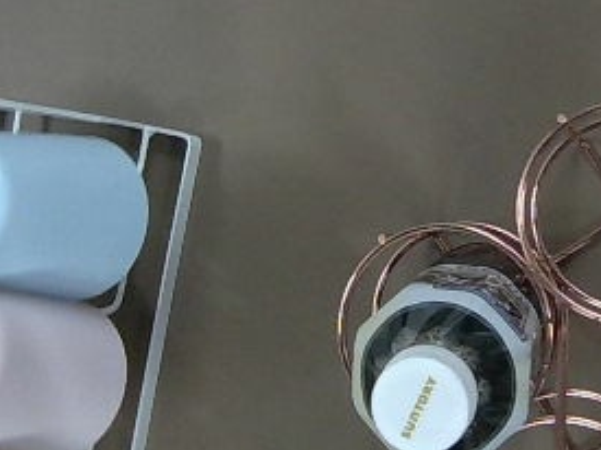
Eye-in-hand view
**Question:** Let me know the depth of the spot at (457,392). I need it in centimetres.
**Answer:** From the lens, the spot at (457,392) is about 29cm away.

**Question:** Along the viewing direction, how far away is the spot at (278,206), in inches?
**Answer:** The camera is separated from the spot at (278,206) by 21in.

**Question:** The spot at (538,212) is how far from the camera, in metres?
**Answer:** Measured from the camera, the spot at (538,212) is 0.49m away.

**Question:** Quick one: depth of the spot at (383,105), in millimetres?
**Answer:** The spot at (383,105) appears at a camera distance of 518mm.

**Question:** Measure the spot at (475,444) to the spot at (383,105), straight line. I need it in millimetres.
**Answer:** The vector from the spot at (475,444) to the spot at (383,105) has a length of 236mm.

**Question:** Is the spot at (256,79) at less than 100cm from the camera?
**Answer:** Yes.

